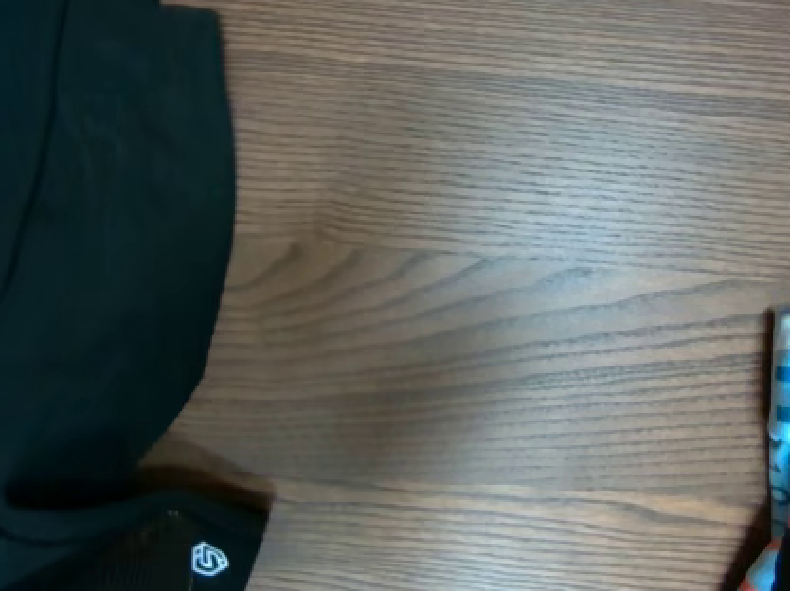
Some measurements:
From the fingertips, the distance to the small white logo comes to 10.5 inches.
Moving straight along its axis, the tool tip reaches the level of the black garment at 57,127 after 8.8 inches.
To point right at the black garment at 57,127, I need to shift 7.8 inches to the left and 1.2 inches up.
